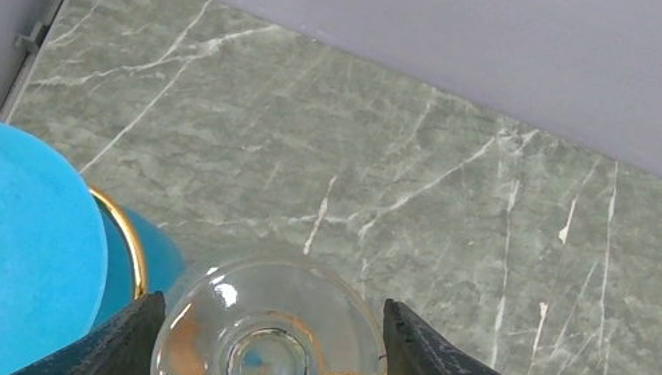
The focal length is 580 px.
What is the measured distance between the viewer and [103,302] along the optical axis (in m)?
0.14

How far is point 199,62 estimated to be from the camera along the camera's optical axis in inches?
20.93

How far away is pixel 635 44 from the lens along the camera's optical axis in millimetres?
443

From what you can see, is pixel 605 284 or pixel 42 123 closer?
pixel 42 123

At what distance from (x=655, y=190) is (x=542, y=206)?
122 millimetres

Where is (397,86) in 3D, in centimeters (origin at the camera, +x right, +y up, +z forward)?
(6.2, 9.4, 55.9)

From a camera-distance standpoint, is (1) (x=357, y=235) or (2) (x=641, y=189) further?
(2) (x=641, y=189)

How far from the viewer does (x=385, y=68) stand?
56.2cm

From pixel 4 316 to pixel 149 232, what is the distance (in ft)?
0.44

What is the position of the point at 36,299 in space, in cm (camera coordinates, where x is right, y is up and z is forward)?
(-7.4, -2.8, 13.9)

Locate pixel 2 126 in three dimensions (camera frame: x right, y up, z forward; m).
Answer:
(-0.085, 0.016, 0.147)

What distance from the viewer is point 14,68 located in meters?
0.53

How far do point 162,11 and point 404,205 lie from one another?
283 millimetres

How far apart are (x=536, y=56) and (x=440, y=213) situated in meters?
0.15

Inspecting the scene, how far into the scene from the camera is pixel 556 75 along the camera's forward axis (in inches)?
19.80

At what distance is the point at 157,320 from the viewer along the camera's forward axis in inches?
5.05

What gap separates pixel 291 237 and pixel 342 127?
113mm

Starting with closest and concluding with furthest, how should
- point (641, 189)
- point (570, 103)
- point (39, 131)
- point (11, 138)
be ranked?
point (11, 138) → point (39, 131) → point (570, 103) → point (641, 189)

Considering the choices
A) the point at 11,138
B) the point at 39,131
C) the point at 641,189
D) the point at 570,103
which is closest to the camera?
the point at 11,138

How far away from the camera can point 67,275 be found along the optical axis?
142mm

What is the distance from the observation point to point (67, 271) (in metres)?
0.14

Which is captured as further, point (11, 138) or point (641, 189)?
point (641, 189)

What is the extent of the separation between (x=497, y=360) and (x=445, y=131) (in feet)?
0.70
